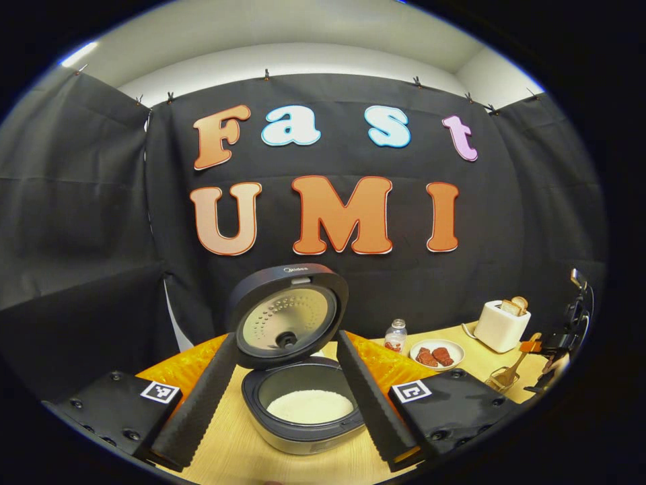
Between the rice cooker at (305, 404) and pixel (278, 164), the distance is 0.842m.
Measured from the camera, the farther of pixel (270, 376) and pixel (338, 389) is pixel (338, 389).
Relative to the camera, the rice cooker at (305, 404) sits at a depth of 0.379m.
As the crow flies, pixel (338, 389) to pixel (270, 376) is 0.213m.
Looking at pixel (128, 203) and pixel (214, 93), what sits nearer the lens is pixel (128, 203).
